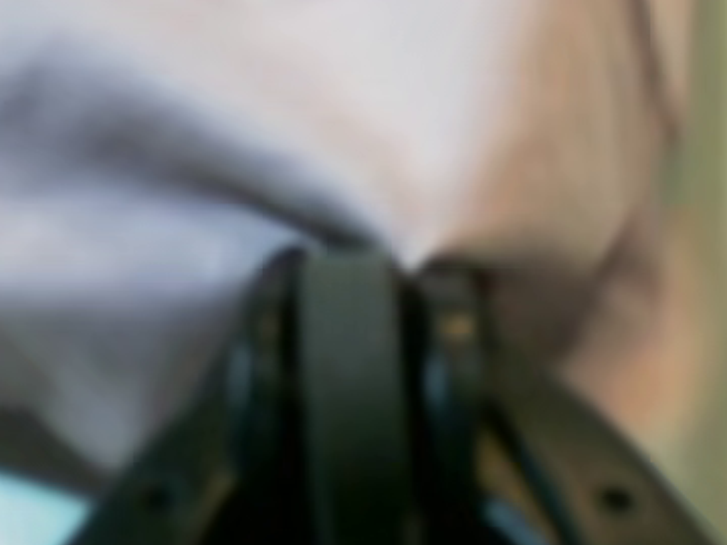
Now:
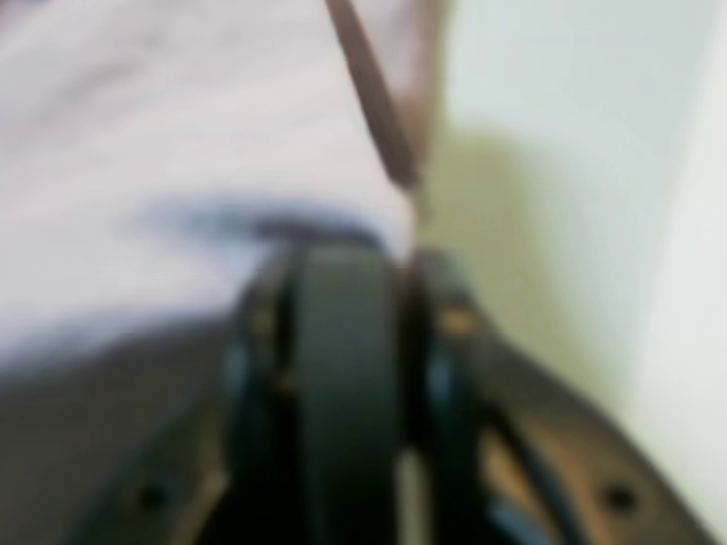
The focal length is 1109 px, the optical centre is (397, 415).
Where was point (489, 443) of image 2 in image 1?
on the gripper
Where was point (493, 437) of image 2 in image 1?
on the gripper
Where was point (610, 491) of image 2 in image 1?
on the gripper
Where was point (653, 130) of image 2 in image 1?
out of view
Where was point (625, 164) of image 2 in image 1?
out of view
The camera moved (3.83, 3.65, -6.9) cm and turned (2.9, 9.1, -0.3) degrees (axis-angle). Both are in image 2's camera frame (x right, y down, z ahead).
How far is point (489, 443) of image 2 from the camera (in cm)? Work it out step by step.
In image 1: it moves with the camera, so can't triangulate
Estimated depth ~ 9.1 cm
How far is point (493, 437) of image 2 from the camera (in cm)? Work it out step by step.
In image 1: it moves with the camera, so can't triangulate
Estimated depth ~ 9.2 cm
